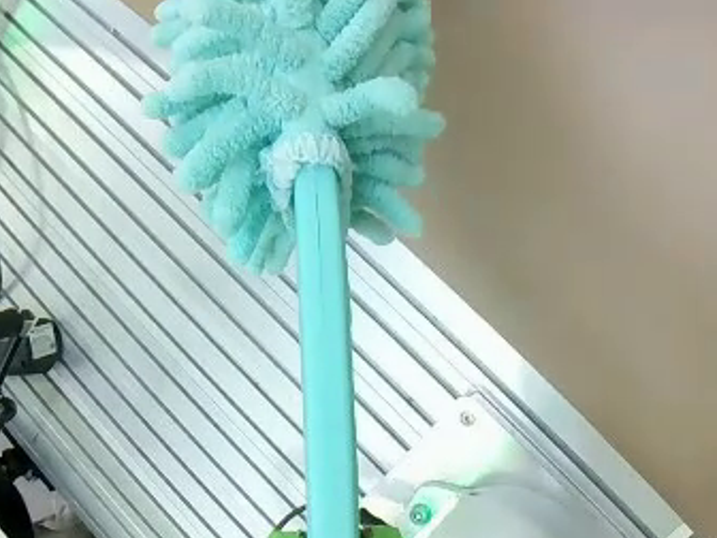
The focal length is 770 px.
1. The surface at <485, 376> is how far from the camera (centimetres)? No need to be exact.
54 centimetres
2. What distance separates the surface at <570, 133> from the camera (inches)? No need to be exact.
14 inches
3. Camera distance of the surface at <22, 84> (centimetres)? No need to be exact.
70 centimetres
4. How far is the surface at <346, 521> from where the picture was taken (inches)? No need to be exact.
5 inches
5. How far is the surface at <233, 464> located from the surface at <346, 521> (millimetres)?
540 millimetres
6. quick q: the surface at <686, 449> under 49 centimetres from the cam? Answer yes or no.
Yes
